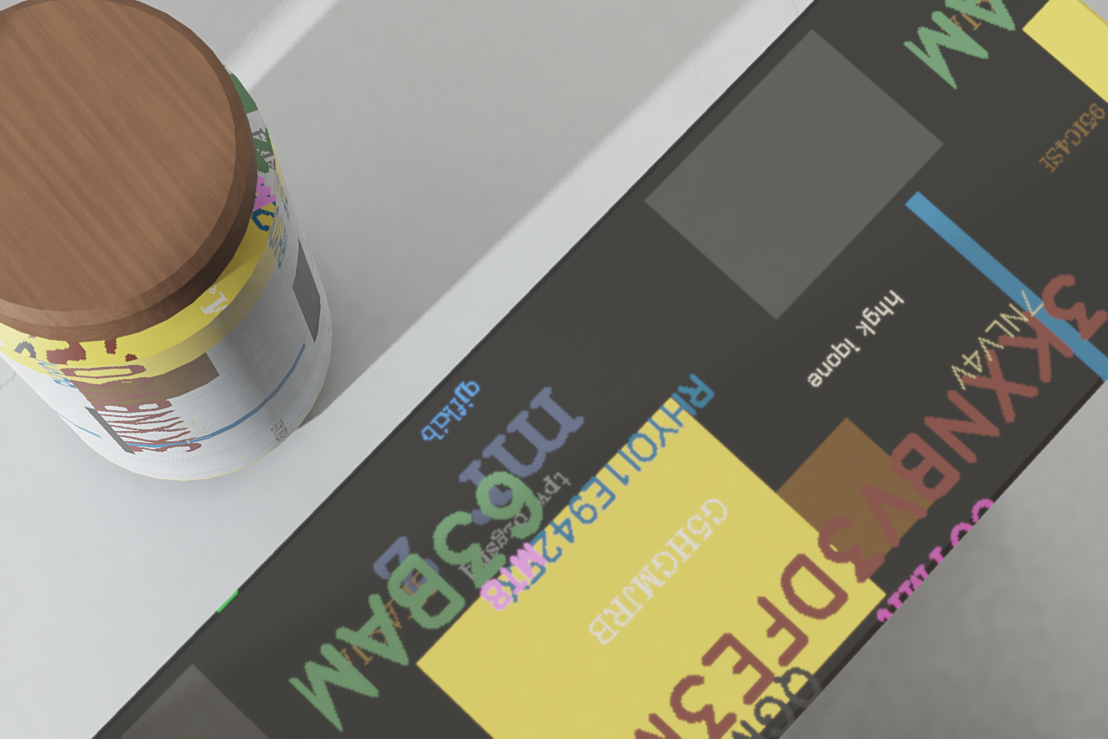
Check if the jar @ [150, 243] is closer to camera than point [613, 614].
Nope
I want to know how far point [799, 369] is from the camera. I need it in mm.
300
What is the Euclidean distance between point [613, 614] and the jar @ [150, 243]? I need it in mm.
127
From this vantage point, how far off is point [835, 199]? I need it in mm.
305
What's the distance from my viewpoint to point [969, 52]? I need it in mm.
310
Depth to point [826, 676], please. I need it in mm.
292
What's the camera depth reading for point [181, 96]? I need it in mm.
390
